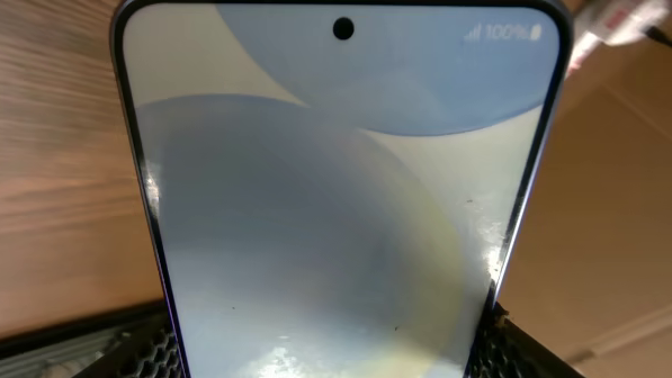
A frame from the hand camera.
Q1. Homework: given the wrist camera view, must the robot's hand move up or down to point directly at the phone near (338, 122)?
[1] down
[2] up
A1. [2]

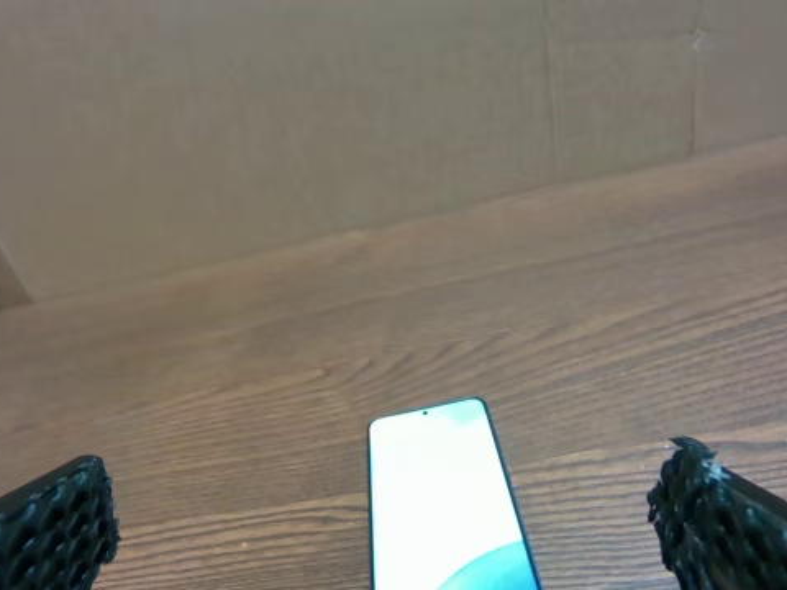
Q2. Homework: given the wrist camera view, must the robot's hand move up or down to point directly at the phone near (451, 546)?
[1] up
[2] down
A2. [2]

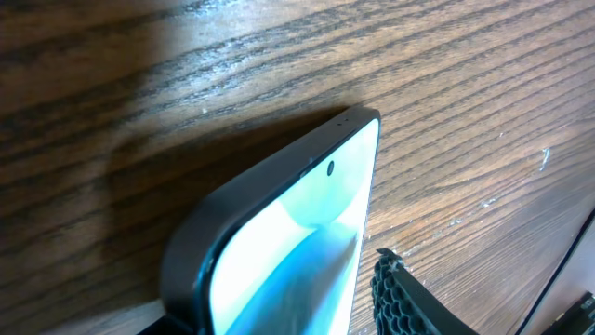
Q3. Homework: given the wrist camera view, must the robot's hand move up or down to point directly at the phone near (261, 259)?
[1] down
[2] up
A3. [2]

